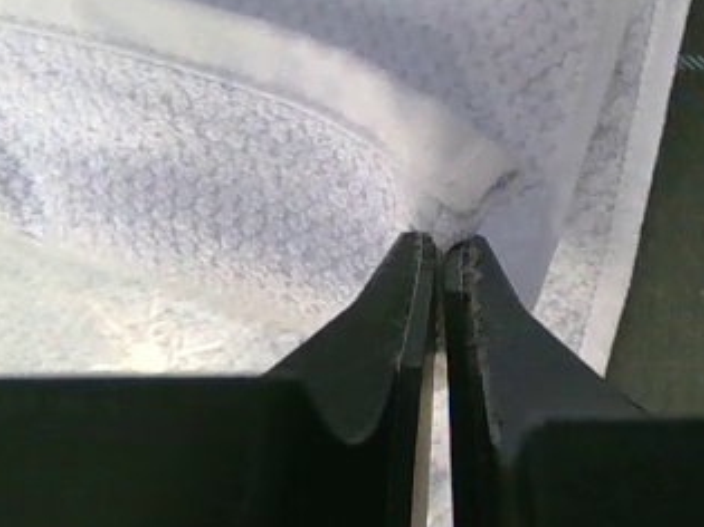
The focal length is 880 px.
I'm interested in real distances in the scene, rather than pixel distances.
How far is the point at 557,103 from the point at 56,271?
0.15 metres

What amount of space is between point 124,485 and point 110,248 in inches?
5.50

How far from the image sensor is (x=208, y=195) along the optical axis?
16.1cm

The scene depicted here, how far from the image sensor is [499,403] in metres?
0.08

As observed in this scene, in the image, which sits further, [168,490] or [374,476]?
[374,476]

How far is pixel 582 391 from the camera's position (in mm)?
83

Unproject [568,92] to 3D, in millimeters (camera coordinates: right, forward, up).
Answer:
(42, 164, 33)

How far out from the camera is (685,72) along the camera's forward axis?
169 millimetres

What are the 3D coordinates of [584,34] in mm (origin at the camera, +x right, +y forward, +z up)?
(45, 161, 44)

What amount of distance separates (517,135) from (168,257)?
0.226 ft

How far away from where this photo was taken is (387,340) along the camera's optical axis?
9.9cm

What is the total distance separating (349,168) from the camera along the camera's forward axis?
0.15 m

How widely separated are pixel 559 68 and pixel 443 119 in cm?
3.2

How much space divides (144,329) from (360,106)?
0.12 metres

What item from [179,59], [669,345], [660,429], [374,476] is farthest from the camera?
[669,345]

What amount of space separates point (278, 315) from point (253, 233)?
18 millimetres

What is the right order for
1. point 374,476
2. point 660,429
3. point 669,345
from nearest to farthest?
point 660,429
point 374,476
point 669,345

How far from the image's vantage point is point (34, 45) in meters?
0.15

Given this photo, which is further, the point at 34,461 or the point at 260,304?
the point at 260,304

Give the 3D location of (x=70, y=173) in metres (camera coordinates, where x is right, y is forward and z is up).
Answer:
(-0.050, 0.164, 0.017)

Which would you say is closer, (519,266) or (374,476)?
(374,476)

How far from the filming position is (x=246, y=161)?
6.15 inches

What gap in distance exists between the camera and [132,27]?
150mm
